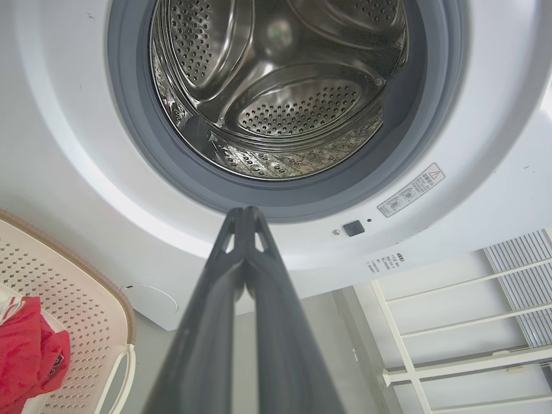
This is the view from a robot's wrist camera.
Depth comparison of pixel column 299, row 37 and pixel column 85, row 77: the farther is pixel column 299, row 37.
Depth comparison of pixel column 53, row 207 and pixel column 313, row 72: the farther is pixel column 313, row 72.
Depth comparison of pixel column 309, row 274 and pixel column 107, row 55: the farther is pixel column 309, row 274.
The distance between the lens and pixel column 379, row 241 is 39.9 centimetres.
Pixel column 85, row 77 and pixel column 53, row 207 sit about 20.7 centimetres from each other.
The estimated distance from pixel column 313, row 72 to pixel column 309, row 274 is 47.3 centimetres.
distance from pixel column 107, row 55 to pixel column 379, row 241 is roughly 39.5 centimetres
